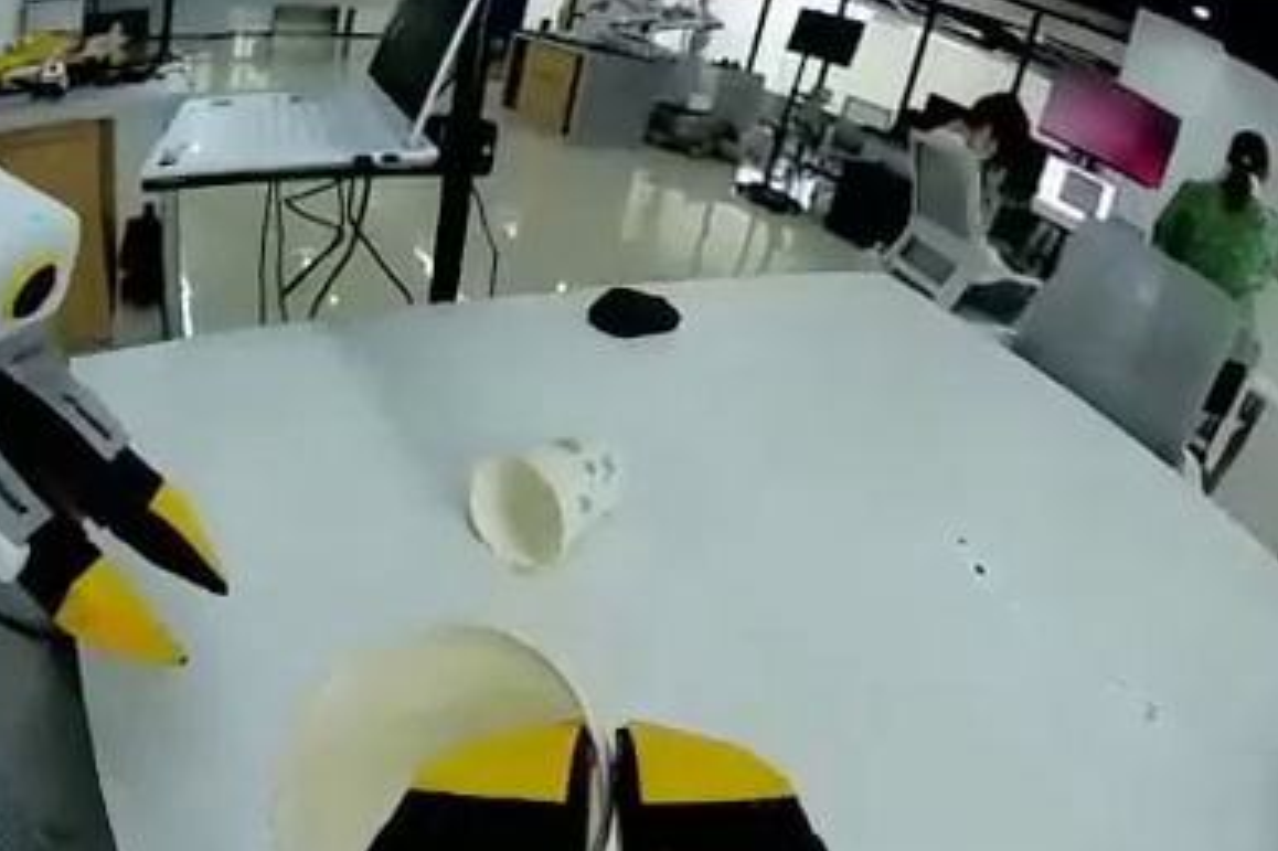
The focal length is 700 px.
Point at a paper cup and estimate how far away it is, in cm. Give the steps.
Location: (541, 498)
Edge pixels: (535, 447), (564, 555)
Size in pixels = √((564 − 535)² + (555 − 447)²) = 112 px
Actual size ≈ 6.5 cm
Depth = focal length × actual size ÷ size in pixels = 700 × 6.5 ÷ 112 = 40.6 cm
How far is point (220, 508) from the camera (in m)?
0.389
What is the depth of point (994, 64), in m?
4.547
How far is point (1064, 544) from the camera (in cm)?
55.0
